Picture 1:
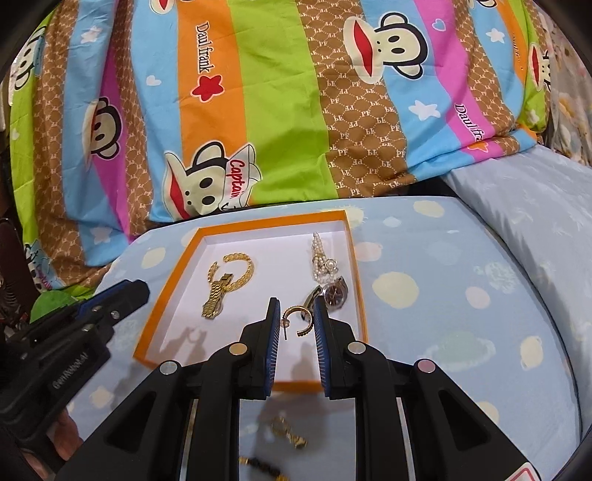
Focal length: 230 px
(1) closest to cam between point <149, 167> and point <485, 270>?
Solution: Point <485, 270>.
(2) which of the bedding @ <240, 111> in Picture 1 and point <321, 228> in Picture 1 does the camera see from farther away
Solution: The bedding @ <240, 111> in Picture 1.
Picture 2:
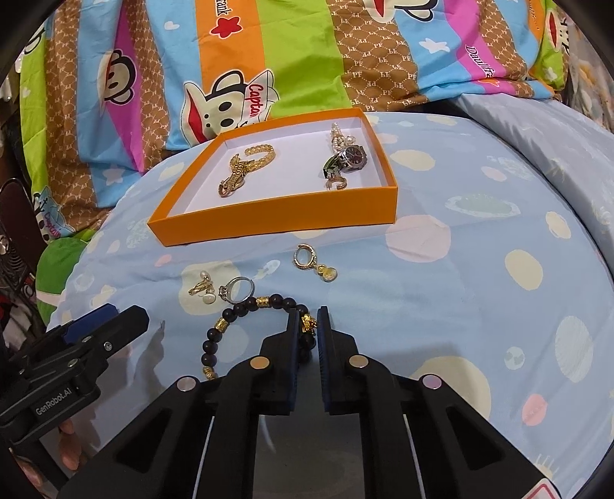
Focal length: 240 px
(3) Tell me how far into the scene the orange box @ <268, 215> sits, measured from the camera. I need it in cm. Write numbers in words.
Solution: Sixteen centimetres.
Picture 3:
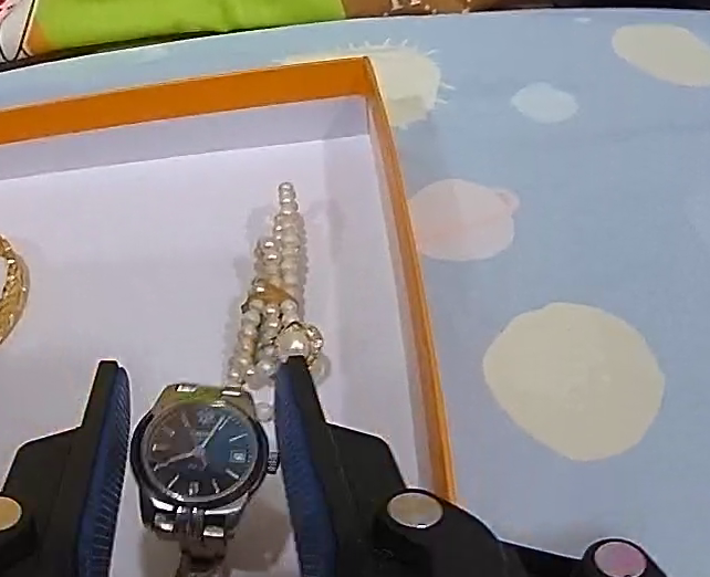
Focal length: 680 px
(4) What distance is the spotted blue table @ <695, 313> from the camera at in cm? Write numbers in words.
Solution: Eighteen centimetres.
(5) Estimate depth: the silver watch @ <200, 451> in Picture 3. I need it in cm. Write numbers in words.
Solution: Eleven centimetres.
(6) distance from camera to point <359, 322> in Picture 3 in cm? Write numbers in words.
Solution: Eighteen centimetres.
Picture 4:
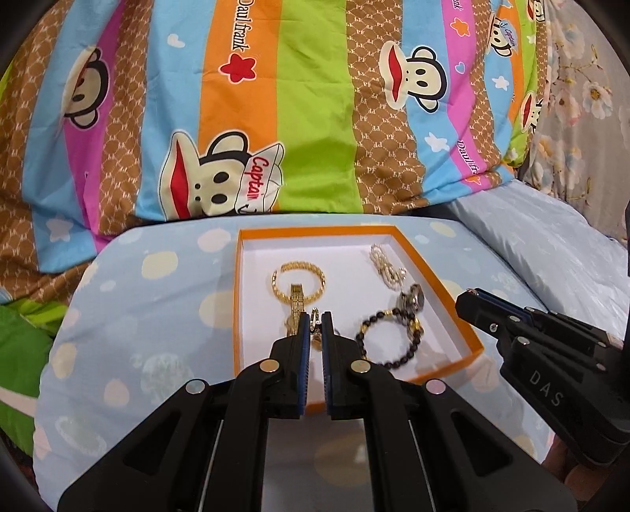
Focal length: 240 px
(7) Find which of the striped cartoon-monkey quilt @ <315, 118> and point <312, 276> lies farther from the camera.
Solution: The striped cartoon-monkey quilt @ <315, 118>.
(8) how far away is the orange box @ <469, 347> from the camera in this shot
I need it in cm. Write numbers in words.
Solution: Eighteen centimetres.
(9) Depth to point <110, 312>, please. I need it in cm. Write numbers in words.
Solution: Nineteen centimetres.
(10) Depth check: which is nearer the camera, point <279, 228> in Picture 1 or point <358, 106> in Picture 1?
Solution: Point <279, 228> in Picture 1.
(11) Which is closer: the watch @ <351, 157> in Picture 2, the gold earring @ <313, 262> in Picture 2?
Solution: The gold earring.
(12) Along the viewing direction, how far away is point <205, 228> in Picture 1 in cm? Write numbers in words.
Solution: Thirty-one centimetres.
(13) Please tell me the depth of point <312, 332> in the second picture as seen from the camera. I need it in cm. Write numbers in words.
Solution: Twelve centimetres.
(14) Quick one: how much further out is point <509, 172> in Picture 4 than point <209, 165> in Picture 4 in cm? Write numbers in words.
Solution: Twenty-seven centimetres.
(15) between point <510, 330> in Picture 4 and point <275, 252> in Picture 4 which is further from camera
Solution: Point <275, 252> in Picture 4.
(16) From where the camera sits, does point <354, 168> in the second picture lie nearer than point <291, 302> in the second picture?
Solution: No.
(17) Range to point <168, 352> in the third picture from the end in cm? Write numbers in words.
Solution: Thirteen centimetres.
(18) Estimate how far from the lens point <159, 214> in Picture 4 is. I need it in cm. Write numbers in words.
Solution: Thirty-five centimetres.
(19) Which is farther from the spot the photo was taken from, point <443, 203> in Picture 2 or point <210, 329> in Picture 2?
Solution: Point <443, 203> in Picture 2.
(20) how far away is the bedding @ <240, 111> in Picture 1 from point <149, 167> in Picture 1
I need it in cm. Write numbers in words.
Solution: Twenty-four centimetres.
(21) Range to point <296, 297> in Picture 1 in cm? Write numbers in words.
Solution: Twenty-three centimetres.
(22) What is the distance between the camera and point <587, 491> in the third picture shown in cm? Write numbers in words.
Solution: Fifteen centimetres.
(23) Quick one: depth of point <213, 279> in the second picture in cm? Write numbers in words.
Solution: Sixteen centimetres.
